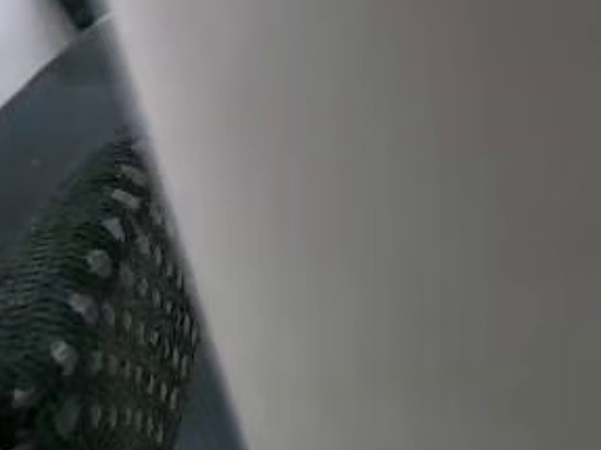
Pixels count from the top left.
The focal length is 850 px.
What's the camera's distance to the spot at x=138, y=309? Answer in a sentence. The spot at x=138, y=309 has a depth from the camera of 7.0 centimetres.
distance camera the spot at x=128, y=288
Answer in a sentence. Along the camera's viewing axis, the spot at x=128, y=288 is 6.9 centimetres out.
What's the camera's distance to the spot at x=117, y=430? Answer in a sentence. Relative to the camera, the spot at x=117, y=430 sits at a depth of 6.8 centimetres.
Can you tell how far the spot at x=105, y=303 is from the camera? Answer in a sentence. In this image, the depth of the spot at x=105, y=303 is roughly 6.6 centimetres.
